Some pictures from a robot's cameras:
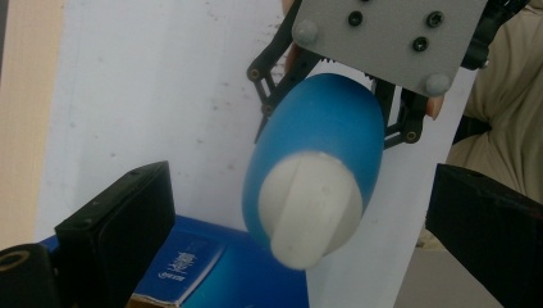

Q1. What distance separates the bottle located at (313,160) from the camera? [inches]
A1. Maybe 3.8 in.

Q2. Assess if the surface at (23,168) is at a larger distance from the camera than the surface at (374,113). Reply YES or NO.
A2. YES

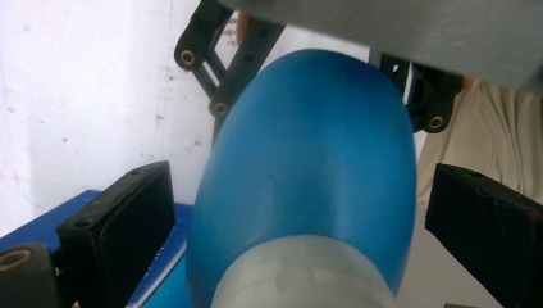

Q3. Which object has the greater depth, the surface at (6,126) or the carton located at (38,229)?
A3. The more distant is the surface at (6,126).

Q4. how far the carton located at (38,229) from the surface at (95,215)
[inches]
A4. I get 10.3 in.

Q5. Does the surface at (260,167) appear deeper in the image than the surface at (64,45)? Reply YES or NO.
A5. NO

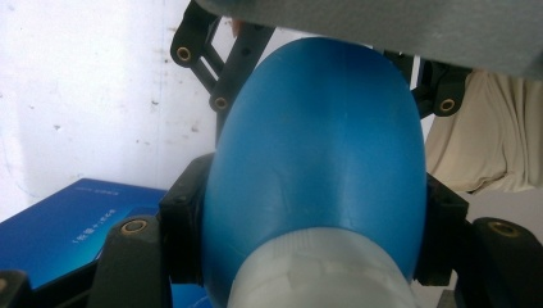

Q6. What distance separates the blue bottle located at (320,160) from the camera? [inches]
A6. It's roughly 2.6 in from the lens.

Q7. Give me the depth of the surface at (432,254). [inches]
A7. It's 2.9 in away.

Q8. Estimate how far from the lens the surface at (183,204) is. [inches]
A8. About 2.9 in from the camera.

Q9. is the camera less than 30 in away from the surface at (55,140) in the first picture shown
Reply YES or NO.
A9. YES

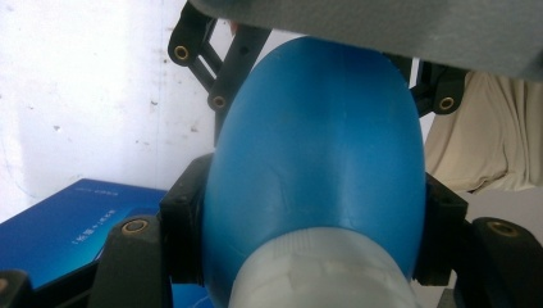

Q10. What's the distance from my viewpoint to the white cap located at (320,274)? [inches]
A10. It's 2.0 in away.

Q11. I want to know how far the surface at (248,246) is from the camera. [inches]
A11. It's about 2.6 in away.

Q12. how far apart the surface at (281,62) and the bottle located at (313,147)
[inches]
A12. About 1.0 in, straight-line.

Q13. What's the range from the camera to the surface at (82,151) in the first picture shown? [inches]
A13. I'd say 14.3 in.

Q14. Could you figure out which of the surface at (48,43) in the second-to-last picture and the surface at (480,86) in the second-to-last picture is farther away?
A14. The more distant is the surface at (480,86) in the second-to-last picture.

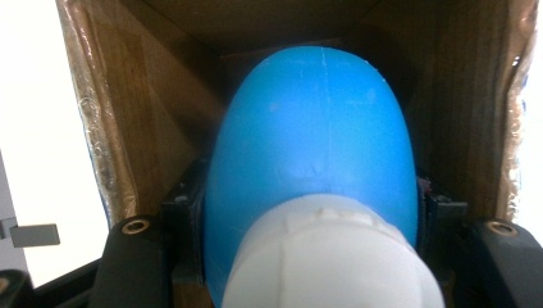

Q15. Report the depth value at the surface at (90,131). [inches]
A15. 2.6 in or so.

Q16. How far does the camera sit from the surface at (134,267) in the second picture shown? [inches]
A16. It's about 2.9 in away.

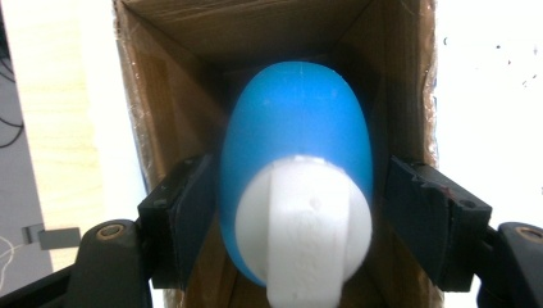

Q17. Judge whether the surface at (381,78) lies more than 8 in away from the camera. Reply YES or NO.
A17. NO

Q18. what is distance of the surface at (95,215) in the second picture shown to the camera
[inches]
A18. 2.5 in from the camera.

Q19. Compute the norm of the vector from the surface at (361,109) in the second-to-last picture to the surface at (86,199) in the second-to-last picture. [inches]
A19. It comes to 10.9 in.

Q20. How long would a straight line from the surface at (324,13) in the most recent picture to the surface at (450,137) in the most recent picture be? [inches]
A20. ~7.4 in

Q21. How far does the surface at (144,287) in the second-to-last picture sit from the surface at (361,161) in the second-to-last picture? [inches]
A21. I get 2.1 in.

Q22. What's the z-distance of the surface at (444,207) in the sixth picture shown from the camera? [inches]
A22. About 2.6 in.

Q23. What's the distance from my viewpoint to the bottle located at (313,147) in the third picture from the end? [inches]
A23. 2.6 in.

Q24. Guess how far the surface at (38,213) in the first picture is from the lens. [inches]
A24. The surface at (38,213) in the first picture sits about 14.8 in away.

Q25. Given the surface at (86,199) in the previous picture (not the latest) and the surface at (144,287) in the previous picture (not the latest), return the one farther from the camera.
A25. I'd go with the surface at (86,199) in the previous picture (not the latest).

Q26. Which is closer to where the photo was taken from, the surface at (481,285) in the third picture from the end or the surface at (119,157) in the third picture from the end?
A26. Closer: the surface at (481,285) in the third picture from the end

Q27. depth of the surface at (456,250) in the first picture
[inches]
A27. The depth is 3.2 in.

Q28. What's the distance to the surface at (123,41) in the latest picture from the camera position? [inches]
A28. It's about 3.5 in away.

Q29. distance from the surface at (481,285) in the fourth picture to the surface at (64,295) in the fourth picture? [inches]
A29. ~3.7 in

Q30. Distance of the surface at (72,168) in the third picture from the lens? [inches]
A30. The surface at (72,168) in the third picture sits about 12.9 in away.

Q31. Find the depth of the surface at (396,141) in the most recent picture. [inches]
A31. The camera is 4.2 in from the surface at (396,141) in the most recent picture.

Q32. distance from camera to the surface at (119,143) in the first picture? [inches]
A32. About 14.1 in from the camera.

